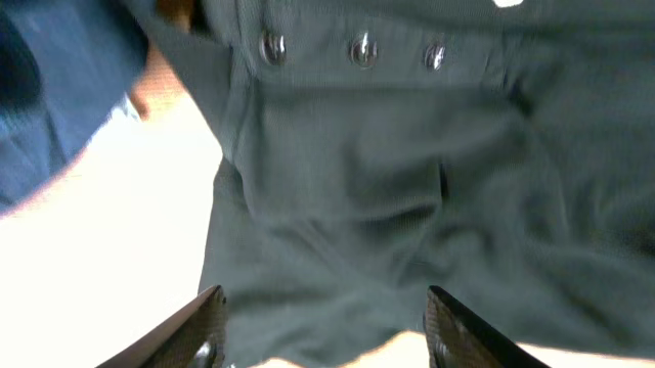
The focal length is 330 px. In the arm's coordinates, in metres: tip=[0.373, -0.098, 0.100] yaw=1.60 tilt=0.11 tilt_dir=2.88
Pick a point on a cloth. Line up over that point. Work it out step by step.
Cloth: pixel (455, 177)
Where the gripper would land: (321, 182)
Error right in the picture ≈ 0.083 m
Error up in the picture ≈ 0.000 m
Picture right, in the arm's axes = (cos(yaw), sin(yaw)) = (cos(1.60), sin(1.60)) = (-0.029, 1.000)
Picture up, in the arm's axes = (-sin(yaw), cos(yaw)) = (-1.000, -0.029)
Move = error right × picture right + error up × picture up = 0.083 × (-0.029, 1.000) + 0.000 × (-1.000, -0.029) = (-0.002, 0.083) m
New position = tip + move = (0.373, -0.098) + (-0.002, 0.083) = (0.371, -0.015) m
Distance to move = √((-0.002)² + 0.083²) = 0.083 m
Lined up to begin with (within 0.02 m)? 0.083 ≥ 0.02, so no
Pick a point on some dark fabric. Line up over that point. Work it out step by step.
Dark fabric: pixel (74, 45)
Where the gripper would land: (321, 182)
Error right in the picture ≈ -0.089 m
Error up in the picture ≈ 0.070 m
Picture right, in the arm's axes = (cos(yaw), sin(yaw)) = (cos(1.60), sin(1.60)) = (-0.029, 1.000)
Picture up, in the arm's axes = (-sin(yaw), cos(yaw)) = (-1.000, -0.029)
Move = error right × picture right + error up × picture up = -0.089 × (-0.029, 1.000) + 0.070 × (-1.000, -0.029) = (-0.067, -0.091) m
New position = tip + move = (0.373, -0.098) + (-0.067, -0.091) = (0.306, -0.189) m
Distance to move = √((-0.067)² + (-0.091)²) = 0.113 m
Lined up to begin with (within 0.02 m)? 0.113 ≥ 0.02, so no
